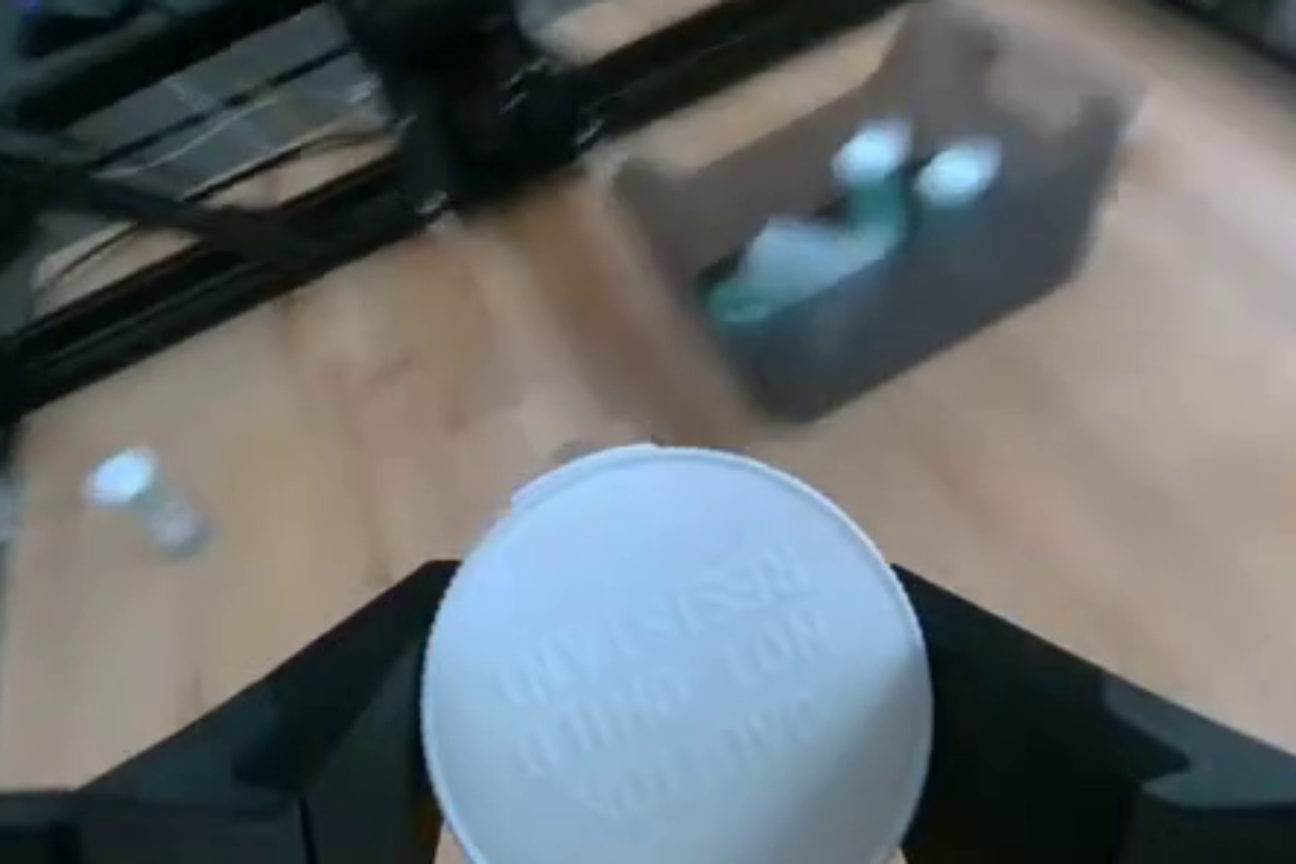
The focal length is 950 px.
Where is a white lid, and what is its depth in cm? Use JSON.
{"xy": [678, 699], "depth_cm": 8.1}
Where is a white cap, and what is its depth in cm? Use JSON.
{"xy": [955, 176], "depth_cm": 40.3}
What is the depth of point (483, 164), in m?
0.589
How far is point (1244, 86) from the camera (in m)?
0.474
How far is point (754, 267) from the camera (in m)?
0.458
